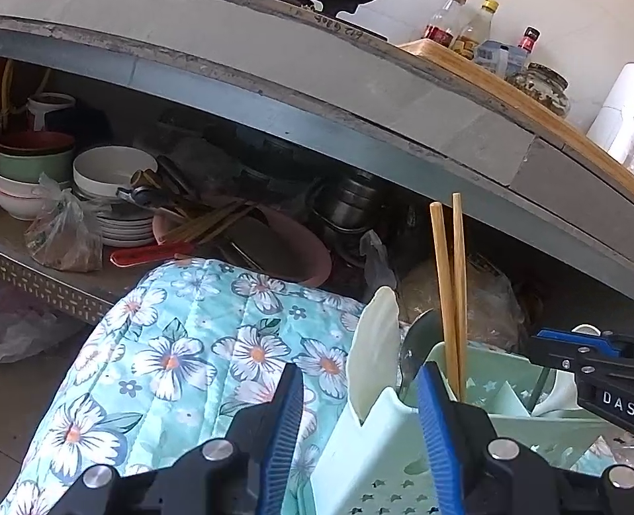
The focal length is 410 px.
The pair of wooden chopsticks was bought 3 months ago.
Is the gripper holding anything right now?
No, its jaws are open and nothing is gripped between them.
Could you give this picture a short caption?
Robot gripper in a cluttered kitchen
I want to know how far the pale green utensil holder located at [378, 469] is from the camera. Answer in a sentence.
That's 7.3in.
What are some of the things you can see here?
Chopsticks, utensil holder, floral fabric, bowls, plates, bottles
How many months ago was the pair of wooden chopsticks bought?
The chopsticks were bought 3 months ago.
